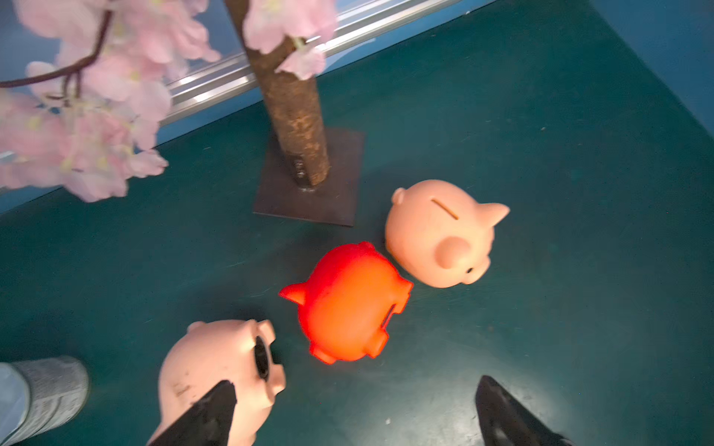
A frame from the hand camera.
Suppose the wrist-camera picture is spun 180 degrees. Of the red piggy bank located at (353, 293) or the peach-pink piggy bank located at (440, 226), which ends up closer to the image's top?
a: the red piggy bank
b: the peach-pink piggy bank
a
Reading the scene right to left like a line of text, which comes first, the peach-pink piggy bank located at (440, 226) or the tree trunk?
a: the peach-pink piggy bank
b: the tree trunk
a
